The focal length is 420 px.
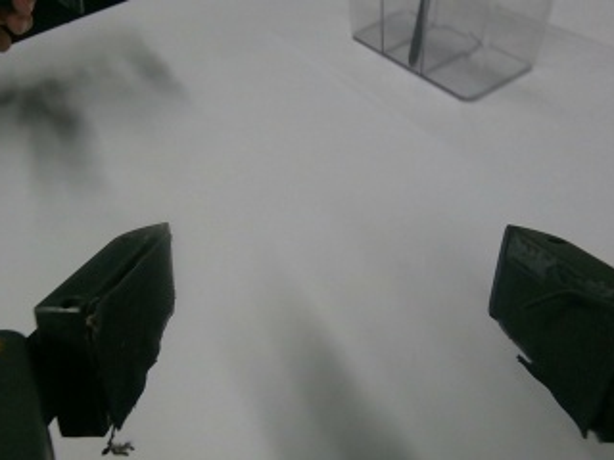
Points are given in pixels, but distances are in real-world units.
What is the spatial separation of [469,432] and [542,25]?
9.17 inches

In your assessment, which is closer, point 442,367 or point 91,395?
point 91,395

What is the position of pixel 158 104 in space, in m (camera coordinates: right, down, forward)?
(-0.114, -0.096, 0.315)

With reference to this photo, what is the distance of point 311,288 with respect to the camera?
0.20m

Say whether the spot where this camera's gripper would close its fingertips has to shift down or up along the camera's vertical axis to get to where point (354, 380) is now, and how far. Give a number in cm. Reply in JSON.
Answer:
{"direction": "down", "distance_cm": 5.3}

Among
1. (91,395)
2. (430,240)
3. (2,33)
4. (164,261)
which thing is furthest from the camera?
(2,33)

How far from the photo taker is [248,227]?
0.22 meters

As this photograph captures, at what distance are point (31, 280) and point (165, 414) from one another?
0.388 ft

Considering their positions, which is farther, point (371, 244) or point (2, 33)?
point (2, 33)

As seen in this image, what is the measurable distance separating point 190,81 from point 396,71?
0.16 meters

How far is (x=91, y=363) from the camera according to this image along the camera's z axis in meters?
0.06

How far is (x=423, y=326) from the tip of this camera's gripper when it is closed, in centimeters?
8.4

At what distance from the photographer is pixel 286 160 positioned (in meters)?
0.25

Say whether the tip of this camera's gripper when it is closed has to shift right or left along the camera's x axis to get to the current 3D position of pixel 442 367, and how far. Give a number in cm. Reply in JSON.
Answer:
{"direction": "right", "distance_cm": 4.8}

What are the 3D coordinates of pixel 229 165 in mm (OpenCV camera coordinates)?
(-48, -40, 258)

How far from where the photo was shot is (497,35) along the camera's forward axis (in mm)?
233

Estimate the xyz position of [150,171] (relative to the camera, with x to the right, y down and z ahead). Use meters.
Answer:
(-0.101, -0.038, 0.265)

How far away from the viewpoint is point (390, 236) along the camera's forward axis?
8.16 inches

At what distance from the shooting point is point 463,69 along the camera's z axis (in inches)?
9.91

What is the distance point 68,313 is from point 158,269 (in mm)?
24

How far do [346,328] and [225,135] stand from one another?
16.1cm

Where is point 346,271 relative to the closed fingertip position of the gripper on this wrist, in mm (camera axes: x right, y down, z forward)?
(14, 13, 86)

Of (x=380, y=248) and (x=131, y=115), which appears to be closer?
(x=380, y=248)

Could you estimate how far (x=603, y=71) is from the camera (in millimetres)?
263

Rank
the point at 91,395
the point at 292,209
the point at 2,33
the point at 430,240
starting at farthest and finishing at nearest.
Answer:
1. the point at 2,33
2. the point at 292,209
3. the point at 430,240
4. the point at 91,395

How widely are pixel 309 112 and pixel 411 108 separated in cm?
6.6

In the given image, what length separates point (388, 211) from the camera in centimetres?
21.8
